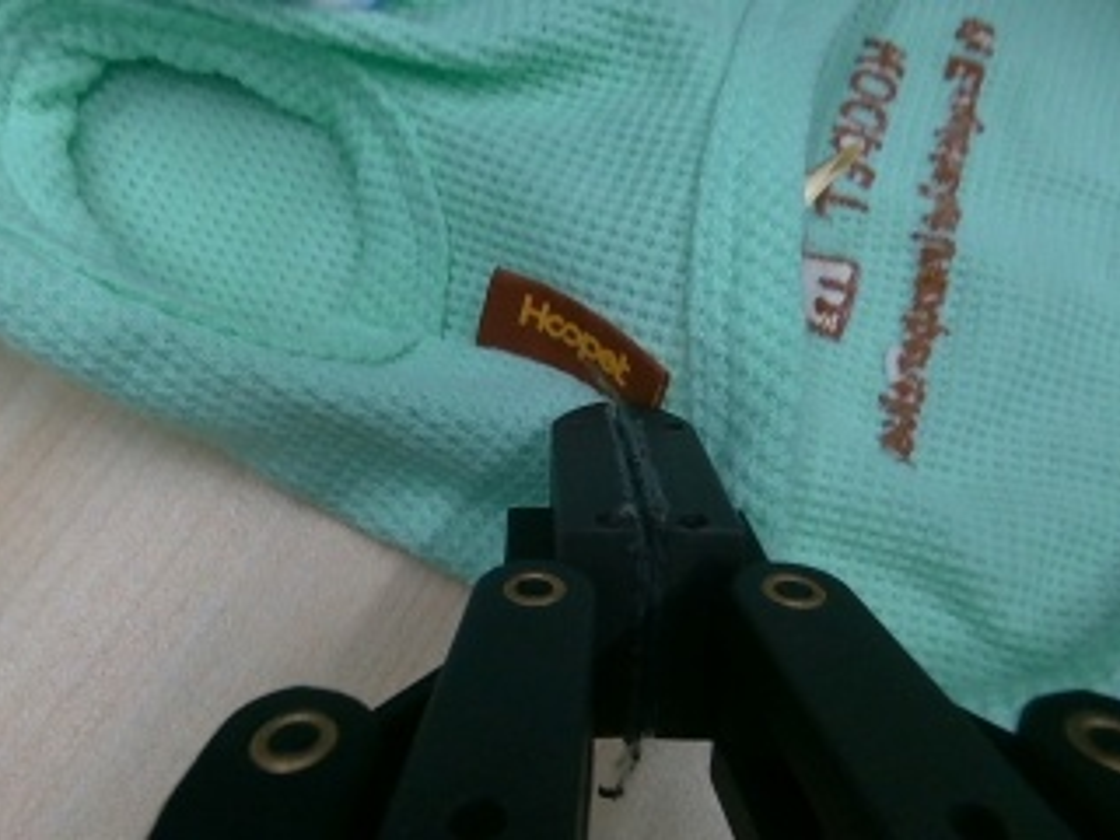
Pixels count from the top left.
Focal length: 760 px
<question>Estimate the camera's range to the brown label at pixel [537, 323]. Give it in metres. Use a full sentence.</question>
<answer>The range from the camera to the brown label at pixel [537, 323] is 0.100 m.</answer>
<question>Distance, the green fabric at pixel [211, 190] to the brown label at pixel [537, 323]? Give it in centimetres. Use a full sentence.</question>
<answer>The actual distance between the green fabric at pixel [211, 190] and the brown label at pixel [537, 323] is close to 5.0 cm.</answer>
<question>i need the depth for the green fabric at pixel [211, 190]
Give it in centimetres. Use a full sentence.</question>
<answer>From the viewpoint of this photo, the green fabric at pixel [211, 190] is 10.6 cm away.</answer>
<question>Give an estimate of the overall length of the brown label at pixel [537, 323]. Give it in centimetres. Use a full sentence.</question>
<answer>Taking its longest dimension, the brown label at pixel [537, 323] measures about 2.5 cm.</answer>
